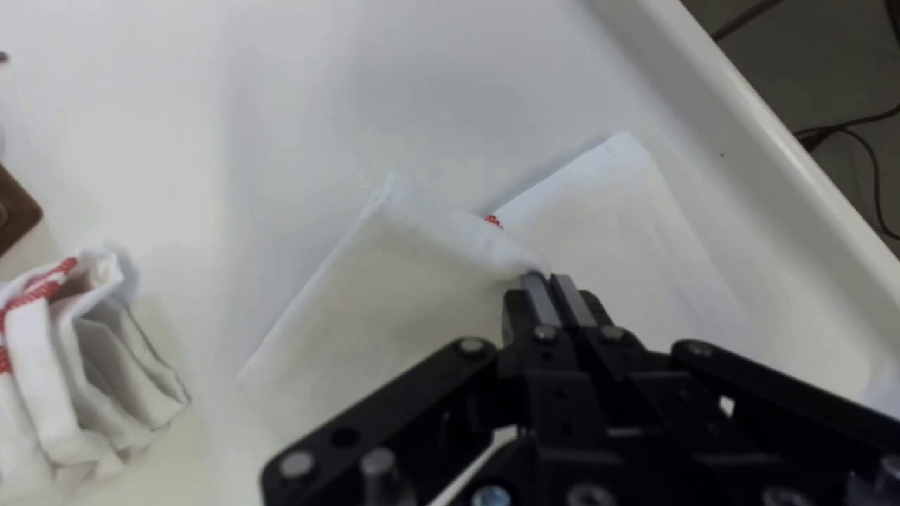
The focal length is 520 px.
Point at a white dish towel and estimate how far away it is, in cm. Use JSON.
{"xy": [92, 392], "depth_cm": 19.4}
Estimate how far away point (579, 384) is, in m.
0.102
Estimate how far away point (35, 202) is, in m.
0.234
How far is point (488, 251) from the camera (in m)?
0.175
